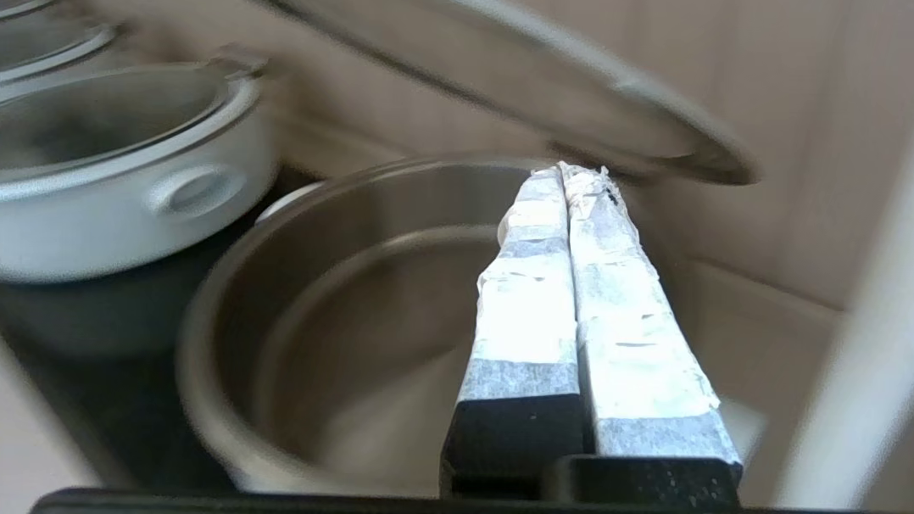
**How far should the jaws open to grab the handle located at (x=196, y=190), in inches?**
Around 1.8 inches, I'd say.

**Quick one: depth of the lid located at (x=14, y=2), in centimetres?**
The depth is 98.6 centimetres.

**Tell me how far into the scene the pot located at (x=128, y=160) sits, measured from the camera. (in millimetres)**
I'd say 480 millimetres.

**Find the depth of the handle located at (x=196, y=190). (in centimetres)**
I'd say 52.0 centimetres.

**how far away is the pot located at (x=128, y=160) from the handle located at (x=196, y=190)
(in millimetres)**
60 millimetres or so.

